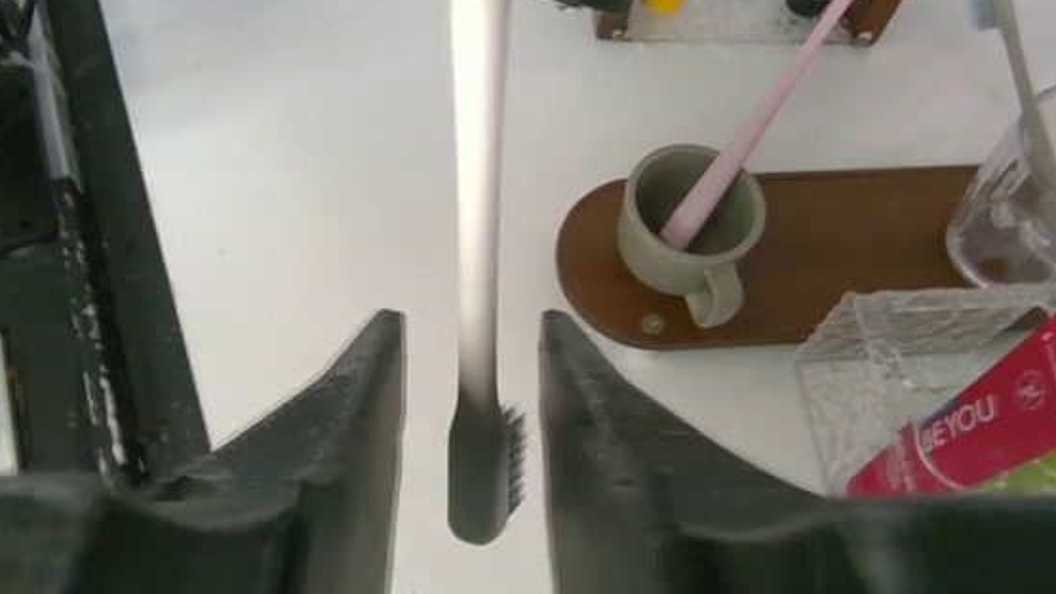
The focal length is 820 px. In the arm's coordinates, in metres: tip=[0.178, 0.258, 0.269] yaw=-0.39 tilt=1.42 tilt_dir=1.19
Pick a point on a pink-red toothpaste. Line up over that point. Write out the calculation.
Pink-red toothpaste: pixel (1028, 408)
Where the gripper would land: (482, 560)
Offset right in the image: about 0.196 m
Offset up in the image: about 0.032 m
Image right, in the arm's axes = (cos(yaw), sin(yaw)) = (cos(-0.39), sin(-0.39)) = (0.925, -0.380)
Image up, in the arm's axes = (-sin(yaw), cos(yaw)) = (0.380, 0.925)
Move = offset right * image right + offset up * image up = 0.196 * (0.925, -0.380) + 0.032 * (0.380, 0.925) = (0.193, -0.045) m
Target = tip + move = (0.178, 0.258) + (0.193, -0.045) = (0.371, 0.213) m
Distance to move = sqrt(0.193^2 + (-0.045)^2) = 0.198 m
Already lined up (within 0.02 m)? 0.198 >= 0.02, so no
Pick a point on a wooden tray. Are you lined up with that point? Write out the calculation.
Wooden tray: pixel (853, 240)
Where the gripper would land: (482, 560)
Offset right in the image: about 0.201 m
Offset up in the image: about 0.159 m
Image right, in the arm's axes = (cos(yaw), sin(yaw)) = (cos(-0.39), sin(-0.39)) = (0.925, -0.380)
Image up, in the arm's axes = (-sin(yaw), cos(yaw)) = (0.380, 0.925)
Move = offset right * image right + offset up * image up = 0.201 * (0.925, -0.380) + 0.159 * (0.380, 0.925) = (0.246, 0.071) m
Target = tip + move = (0.178, 0.258) + (0.246, 0.071) = (0.424, 0.329) m
Distance to move = sqrt(0.246^2 + 0.071^2) = 0.256 m
Lined up (within 0.02 m)? 0.256 >= 0.02, so no
